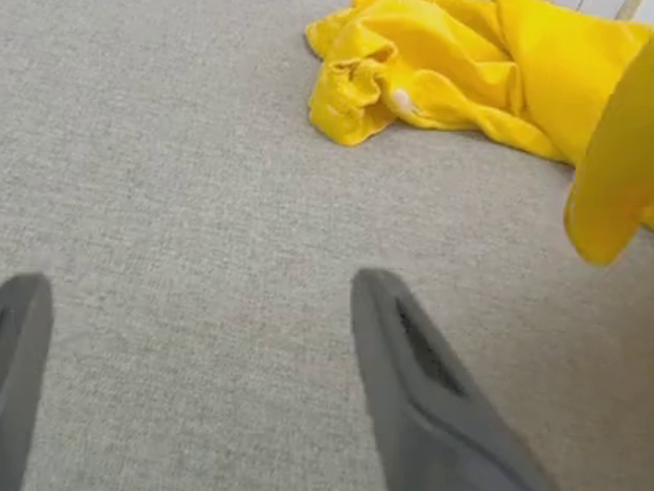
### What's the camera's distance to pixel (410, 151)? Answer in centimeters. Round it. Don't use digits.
thirty-two centimetres

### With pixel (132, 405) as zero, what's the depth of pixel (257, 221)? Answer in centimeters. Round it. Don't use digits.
six centimetres

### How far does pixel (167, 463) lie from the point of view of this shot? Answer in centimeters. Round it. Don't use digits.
nineteen centimetres

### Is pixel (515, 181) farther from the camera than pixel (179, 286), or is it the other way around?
pixel (515, 181)

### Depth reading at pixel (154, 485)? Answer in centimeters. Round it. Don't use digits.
eighteen centimetres

